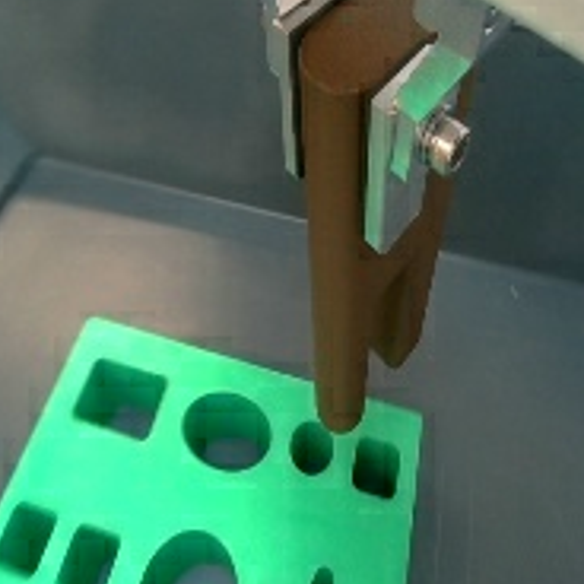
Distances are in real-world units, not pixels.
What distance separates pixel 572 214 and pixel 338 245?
314 millimetres

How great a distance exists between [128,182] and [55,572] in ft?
0.93

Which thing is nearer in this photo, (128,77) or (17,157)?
(128,77)

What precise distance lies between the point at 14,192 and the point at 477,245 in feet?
1.40

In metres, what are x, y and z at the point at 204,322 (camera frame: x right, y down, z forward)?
(-0.069, 0.018, 0.404)

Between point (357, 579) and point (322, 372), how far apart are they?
0.12 m

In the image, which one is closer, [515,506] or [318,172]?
[318,172]

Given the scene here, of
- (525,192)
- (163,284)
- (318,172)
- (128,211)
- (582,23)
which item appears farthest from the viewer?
(128,211)

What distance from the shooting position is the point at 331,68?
11.9 centimetres

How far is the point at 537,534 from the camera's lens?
0.32 metres

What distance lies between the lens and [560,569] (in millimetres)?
308

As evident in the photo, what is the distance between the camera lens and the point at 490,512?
1.073 ft

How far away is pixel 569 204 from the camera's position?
1.231 ft

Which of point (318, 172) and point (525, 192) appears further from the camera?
point (525, 192)

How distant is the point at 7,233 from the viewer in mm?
452

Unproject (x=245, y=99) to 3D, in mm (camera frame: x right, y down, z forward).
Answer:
(-37, -118, 408)

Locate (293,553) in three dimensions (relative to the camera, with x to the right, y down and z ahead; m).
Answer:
(0.001, 0.108, 0.273)

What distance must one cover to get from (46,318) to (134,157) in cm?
13.6

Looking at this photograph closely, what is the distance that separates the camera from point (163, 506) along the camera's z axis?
287 mm

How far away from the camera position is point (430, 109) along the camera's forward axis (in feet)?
0.35

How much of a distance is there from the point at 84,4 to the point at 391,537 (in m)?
0.38

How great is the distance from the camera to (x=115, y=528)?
0.28 metres

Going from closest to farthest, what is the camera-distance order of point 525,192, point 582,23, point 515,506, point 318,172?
point 582,23 < point 318,172 < point 515,506 < point 525,192
